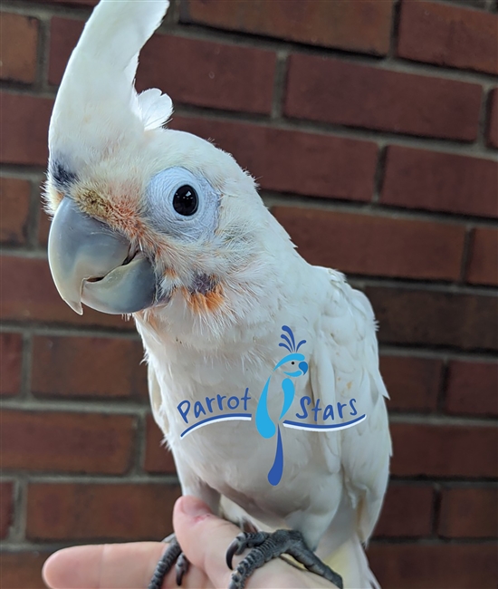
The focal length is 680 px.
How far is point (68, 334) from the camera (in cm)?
61.4
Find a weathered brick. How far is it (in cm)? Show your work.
Pixel: (186, 70)
Edge pixels: (51, 43), (272, 84)
Span in the image = sqrt((272 - 51)**2 + (84 - 43)**2) = 225 px
Real span ~ 19.5 cm
Depth = focal length * real span / span in the image = 680 * 19.5 / 225 = 58.9 cm
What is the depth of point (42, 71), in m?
0.575
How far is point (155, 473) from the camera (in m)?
0.647
